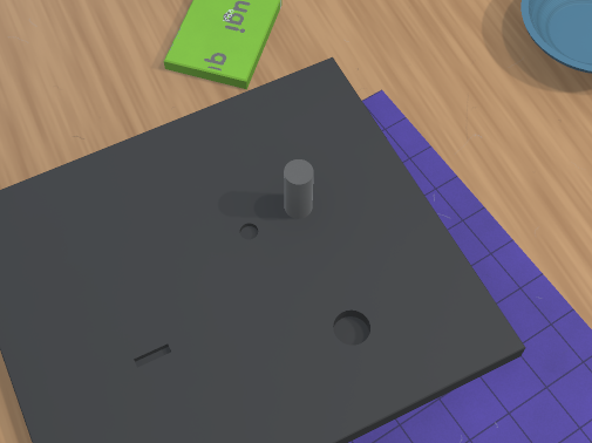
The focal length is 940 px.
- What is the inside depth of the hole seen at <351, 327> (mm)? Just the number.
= 7
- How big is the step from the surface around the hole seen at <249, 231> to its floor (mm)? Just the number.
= 3
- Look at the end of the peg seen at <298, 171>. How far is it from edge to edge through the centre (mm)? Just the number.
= 14
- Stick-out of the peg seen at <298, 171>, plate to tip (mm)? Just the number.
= 33
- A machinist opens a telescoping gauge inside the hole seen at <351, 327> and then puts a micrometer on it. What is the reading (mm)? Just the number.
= 17
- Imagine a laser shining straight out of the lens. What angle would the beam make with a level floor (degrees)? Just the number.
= 61
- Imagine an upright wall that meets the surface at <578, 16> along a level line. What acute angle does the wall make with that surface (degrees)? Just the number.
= 90
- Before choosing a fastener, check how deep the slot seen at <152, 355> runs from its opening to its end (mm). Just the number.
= 4
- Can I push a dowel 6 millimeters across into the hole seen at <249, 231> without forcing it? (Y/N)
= Y
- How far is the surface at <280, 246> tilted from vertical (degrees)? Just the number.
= 90
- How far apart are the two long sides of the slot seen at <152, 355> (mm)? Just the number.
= 4
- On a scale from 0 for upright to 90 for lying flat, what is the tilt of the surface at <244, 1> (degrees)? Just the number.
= 90
